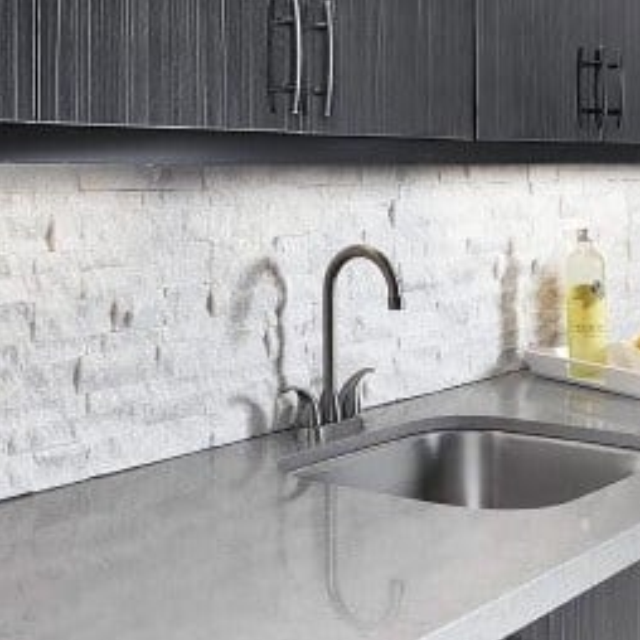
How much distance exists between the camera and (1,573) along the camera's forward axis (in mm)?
1479

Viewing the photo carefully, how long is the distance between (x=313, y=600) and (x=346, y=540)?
0.81 feet

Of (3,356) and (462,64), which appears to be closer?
(3,356)

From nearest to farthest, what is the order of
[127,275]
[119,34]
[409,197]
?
[119,34] → [127,275] → [409,197]

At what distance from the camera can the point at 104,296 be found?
1935mm

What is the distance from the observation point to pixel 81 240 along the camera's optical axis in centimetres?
190

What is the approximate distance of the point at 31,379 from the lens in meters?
1.82

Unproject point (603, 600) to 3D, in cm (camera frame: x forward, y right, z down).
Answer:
(173, 33, 33)

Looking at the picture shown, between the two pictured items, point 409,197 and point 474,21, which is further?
point 409,197

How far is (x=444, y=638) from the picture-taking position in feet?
4.36

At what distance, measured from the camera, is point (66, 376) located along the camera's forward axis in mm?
1877

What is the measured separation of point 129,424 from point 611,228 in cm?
161

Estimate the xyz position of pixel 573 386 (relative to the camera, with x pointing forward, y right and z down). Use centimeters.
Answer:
(279, 47, 13)

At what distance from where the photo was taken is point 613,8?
8.32 ft

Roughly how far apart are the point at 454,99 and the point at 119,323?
58cm

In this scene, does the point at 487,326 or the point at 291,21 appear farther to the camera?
the point at 487,326

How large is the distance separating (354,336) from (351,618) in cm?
112

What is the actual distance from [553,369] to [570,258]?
26cm

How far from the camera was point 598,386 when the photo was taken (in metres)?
2.76

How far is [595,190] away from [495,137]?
1056 mm

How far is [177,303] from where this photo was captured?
81.4 inches

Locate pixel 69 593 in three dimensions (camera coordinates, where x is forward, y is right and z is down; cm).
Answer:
(141, -25, 27)

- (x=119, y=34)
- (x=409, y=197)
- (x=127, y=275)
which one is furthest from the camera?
(x=409, y=197)
